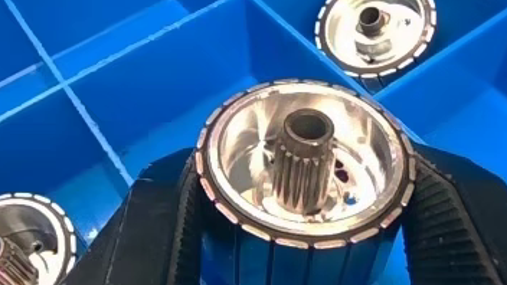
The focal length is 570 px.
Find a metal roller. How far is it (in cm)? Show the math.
Position in the image: (306, 167)
Endpoints: (196, 155), (397, 229)
Size in the image = √((397 − 196)² + (229 − 155)²) = 214 px
Real size ≈ 3.2 cm
Depth = focal length × real size ÷ size in the image = 570 × 3.2 ÷ 214 = 8.5 cm
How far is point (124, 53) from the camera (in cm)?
14.1
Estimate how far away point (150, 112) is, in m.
0.158
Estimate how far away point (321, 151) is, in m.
0.084
